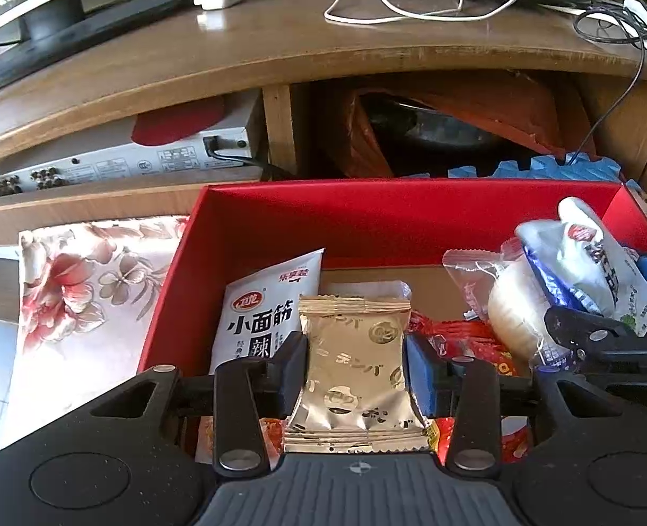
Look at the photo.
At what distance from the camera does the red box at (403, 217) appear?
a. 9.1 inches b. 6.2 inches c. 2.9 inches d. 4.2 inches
a.
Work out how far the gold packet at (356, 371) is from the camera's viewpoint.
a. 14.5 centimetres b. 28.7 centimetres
a.
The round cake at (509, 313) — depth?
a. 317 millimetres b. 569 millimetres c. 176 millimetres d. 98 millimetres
c.
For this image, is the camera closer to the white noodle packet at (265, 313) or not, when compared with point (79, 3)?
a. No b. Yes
b.
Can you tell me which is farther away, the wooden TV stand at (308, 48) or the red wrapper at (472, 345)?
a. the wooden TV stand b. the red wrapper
a.
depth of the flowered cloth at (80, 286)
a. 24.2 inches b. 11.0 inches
b.
